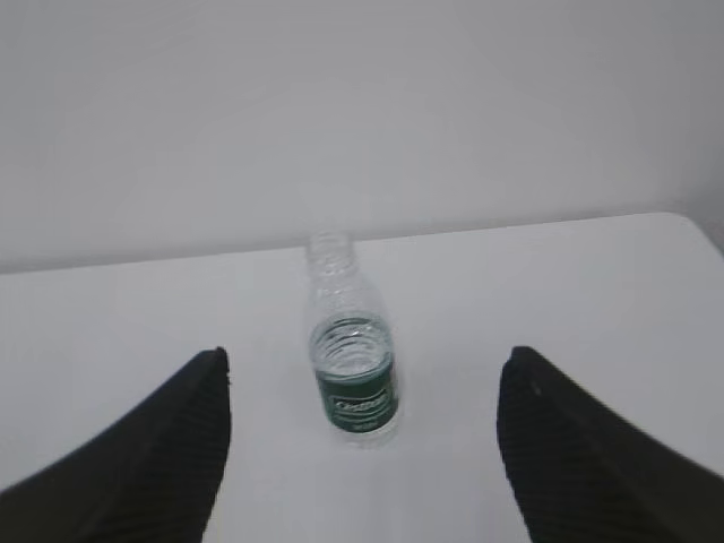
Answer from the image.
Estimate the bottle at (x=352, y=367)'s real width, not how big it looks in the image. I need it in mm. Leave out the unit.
55
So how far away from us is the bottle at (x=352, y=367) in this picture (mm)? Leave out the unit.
368
